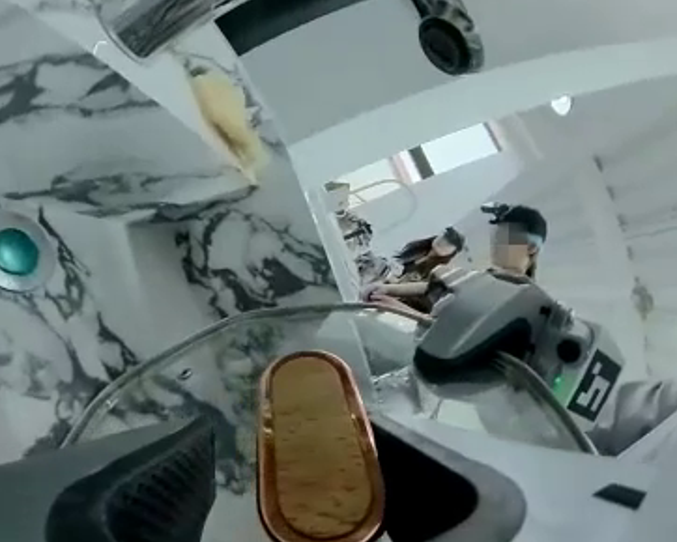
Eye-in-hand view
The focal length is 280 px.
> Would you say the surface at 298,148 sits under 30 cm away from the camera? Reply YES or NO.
NO
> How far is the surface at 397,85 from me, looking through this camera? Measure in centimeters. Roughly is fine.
approx. 43 cm
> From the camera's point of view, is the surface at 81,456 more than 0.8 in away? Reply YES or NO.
YES
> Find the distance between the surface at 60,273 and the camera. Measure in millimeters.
approx. 146 mm
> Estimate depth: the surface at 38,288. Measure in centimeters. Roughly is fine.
approx. 12 cm
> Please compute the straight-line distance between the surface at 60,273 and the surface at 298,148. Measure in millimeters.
approx. 394 mm
